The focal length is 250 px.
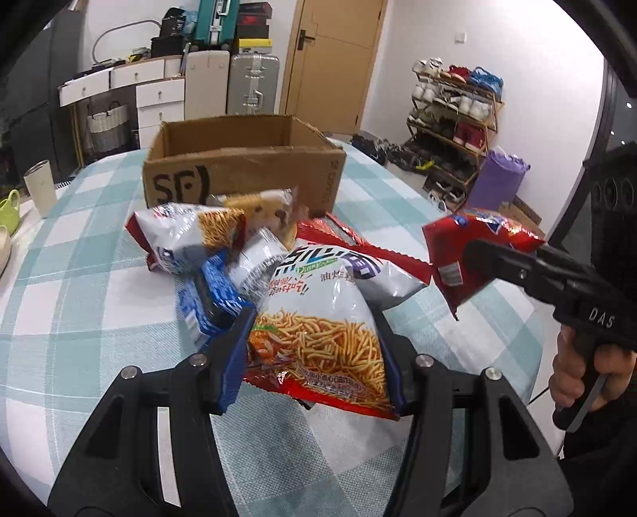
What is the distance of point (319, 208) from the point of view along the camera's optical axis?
12.90 inches

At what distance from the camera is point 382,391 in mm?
75

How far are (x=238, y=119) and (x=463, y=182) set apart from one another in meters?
2.078

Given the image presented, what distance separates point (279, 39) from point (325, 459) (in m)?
3.445

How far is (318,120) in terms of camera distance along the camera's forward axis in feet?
10.503

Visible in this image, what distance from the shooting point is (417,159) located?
1.721m

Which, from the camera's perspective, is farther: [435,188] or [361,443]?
[435,188]

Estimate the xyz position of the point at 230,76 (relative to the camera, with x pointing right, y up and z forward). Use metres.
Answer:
(-0.697, 1.480, 1.632)

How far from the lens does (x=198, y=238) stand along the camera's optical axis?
19.0 cm

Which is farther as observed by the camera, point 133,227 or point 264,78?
point 264,78

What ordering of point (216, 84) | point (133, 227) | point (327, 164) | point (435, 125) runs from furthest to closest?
point (435, 125) → point (216, 84) → point (327, 164) → point (133, 227)

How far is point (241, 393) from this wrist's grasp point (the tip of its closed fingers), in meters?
0.114

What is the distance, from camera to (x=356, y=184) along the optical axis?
51.9cm

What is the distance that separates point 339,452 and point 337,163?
311mm

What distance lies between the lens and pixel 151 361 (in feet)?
0.573

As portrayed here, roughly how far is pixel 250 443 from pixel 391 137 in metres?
3.555

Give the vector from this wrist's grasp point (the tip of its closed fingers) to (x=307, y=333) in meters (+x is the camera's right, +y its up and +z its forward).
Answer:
(-0.001, 0.002, -0.040)

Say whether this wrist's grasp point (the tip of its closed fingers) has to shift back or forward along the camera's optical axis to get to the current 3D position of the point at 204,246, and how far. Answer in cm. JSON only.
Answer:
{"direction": "forward", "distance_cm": 6.1}

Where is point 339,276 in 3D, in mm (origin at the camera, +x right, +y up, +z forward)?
(12, -11, 104)

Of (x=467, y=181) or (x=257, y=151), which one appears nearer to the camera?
(x=257, y=151)

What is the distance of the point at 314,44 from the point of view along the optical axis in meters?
2.363

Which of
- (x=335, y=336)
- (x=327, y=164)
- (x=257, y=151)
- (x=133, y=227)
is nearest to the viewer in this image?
(x=335, y=336)

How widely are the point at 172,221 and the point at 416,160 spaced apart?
1.935m

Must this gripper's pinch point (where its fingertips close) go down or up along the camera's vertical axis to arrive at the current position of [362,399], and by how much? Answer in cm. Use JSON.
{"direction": "down", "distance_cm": 2.3}

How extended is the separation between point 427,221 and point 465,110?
73.79 inches

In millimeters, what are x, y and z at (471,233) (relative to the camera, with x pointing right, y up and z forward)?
(89, 9, 116)

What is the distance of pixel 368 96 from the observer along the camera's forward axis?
10.505 ft
